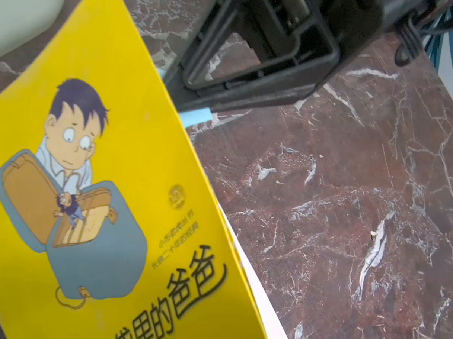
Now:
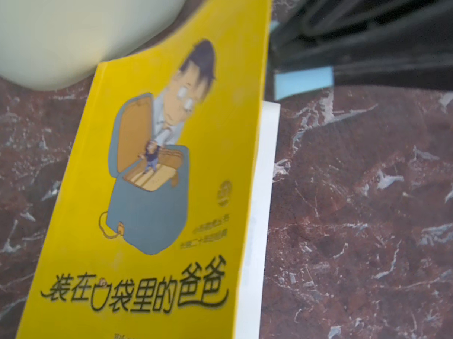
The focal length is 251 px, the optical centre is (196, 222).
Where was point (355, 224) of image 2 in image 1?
[244, 211]
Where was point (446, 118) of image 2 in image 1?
[300, 119]
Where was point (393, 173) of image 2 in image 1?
[268, 166]
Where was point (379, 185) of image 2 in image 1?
[259, 177]
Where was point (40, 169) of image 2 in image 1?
out of view
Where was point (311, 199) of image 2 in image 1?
hidden
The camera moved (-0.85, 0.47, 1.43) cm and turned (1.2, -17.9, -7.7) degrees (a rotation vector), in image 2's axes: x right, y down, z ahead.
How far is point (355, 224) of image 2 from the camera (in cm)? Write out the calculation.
In image 1: (244, 211)
Lens distortion: small
With the camera's turn undone = (244, 211) rotated by (-1.2, 17.9, 7.7) degrees = (334, 228)
Disparity in x = 334 − 355 = -21 px
Pixels from centre = 334 − 196 = 138 px
Depth = (focal length × move right − pixels from centre × move ahead) / disparity = (251 × (-0.85) − 138 × 1.43) / (-21) = (-213.35 − 197.34) / (-21) = -410.69 / (-21) = 19.6 cm
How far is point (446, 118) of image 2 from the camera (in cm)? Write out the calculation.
In image 1: (300, 119)
Lens distortion: small, but non-square pixels can throw off triangulation
Depth by eye ≈ 22.4 cm
